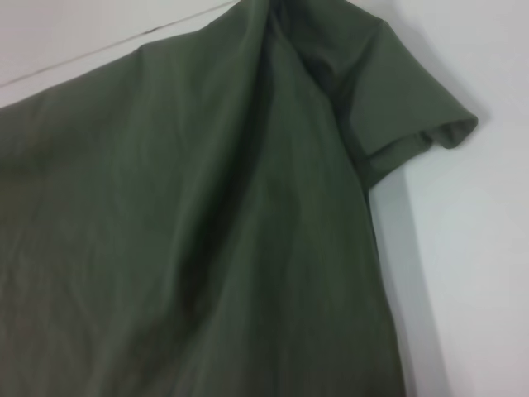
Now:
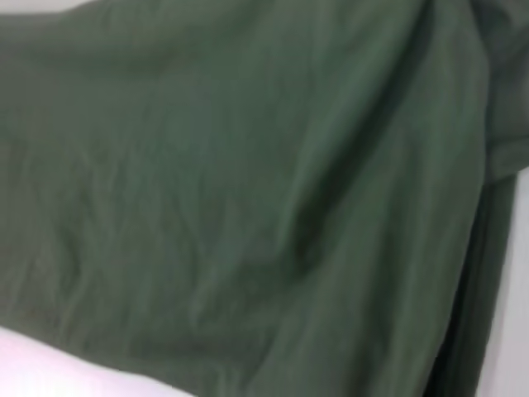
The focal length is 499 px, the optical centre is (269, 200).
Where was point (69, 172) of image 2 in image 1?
out of view
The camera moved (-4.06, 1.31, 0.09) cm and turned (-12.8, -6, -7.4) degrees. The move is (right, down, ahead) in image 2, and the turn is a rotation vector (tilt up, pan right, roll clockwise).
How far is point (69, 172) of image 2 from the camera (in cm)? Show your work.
Match in image 1: out of view, so can't triangulate
Depth ≈ 37.1 cm
